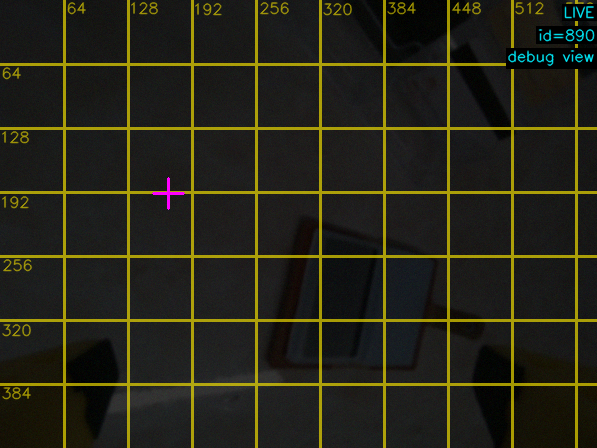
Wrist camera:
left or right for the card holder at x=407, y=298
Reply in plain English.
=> It's right for the card holder at x=407, y=298.
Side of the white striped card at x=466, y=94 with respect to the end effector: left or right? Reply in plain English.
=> Right, I think.
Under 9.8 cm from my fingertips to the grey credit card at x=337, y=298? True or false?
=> False
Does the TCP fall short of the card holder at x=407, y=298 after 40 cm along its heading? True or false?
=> False
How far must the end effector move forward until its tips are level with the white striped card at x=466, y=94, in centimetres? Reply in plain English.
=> Still 20.6 cm.
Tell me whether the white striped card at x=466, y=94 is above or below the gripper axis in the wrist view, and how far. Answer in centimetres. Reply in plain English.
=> Shift 4.4 cm up to line up.
